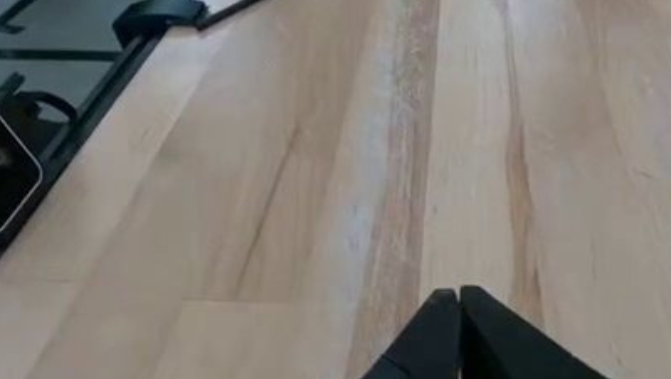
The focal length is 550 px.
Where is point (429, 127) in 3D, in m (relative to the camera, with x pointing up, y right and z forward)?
(0.033, 0.050, 0.289)

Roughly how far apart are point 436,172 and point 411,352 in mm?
196

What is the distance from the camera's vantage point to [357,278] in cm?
22.5

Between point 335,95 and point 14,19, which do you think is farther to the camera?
point 14,19

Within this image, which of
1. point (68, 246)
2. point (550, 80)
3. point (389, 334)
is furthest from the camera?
point (550, 80)

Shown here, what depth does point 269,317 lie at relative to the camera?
0.716ft

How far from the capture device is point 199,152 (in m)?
0.298

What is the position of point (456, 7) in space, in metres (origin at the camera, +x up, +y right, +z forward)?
(0.125, 0.084, 0.376)

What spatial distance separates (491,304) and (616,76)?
0.259 m

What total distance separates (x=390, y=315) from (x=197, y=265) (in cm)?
8.8

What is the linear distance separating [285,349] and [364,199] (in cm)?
8.1

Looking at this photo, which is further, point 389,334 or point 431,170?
point 431,170

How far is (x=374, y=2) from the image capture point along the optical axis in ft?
1.295

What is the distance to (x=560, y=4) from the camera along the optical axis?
36.4 cm

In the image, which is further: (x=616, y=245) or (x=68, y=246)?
(x=68, y=246)

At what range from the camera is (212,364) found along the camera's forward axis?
208 millimetres

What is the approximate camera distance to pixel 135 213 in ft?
0.890

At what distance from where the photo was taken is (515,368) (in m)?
0.069

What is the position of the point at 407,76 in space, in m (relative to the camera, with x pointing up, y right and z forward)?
(0.066, 0.043, 0.324)

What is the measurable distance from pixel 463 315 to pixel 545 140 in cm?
20.4

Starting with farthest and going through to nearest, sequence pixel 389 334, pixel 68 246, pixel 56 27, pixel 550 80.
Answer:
pixel 56 27, pixel 550 80, pixel 68 246, pixel 389 334

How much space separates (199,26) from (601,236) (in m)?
0.297

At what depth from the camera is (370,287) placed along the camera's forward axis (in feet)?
0.727
